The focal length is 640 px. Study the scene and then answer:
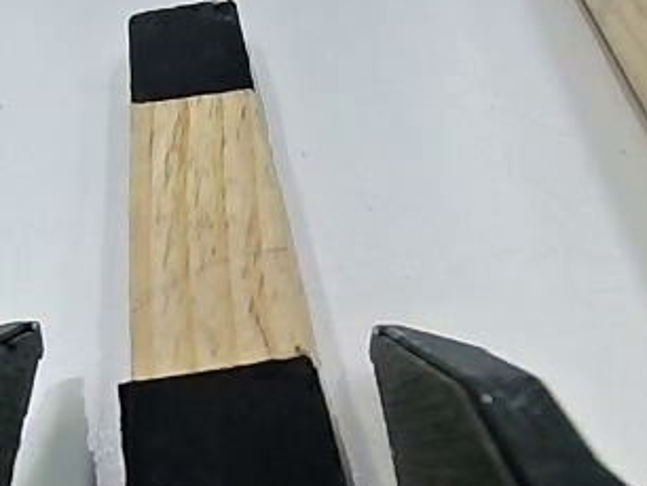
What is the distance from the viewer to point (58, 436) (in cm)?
9.6

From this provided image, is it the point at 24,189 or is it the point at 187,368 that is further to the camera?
the point at 24,189

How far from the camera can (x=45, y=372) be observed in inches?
4.09

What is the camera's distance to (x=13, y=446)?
0.076m

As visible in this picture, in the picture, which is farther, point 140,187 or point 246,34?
point 246,34

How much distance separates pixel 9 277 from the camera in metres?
0.116

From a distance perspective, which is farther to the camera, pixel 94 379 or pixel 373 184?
pixel 373 184

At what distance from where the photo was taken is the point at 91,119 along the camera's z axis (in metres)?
0.145

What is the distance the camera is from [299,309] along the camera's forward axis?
0.101 metres

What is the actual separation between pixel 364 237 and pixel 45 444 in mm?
68

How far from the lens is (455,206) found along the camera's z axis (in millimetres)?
130

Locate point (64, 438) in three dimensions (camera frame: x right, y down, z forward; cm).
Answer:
(-4.1, 3.1, 9.6)

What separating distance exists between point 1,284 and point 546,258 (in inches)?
4.00

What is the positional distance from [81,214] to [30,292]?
20 millimetres

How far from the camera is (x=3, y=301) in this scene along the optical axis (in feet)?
0.372

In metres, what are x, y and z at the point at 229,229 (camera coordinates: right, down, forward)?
(-0.017, -0.002, 0.112)

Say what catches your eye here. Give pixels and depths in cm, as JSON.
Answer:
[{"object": "loose crossbar", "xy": [214, 227], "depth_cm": 11.3}]

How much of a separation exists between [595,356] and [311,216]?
0.054 metres
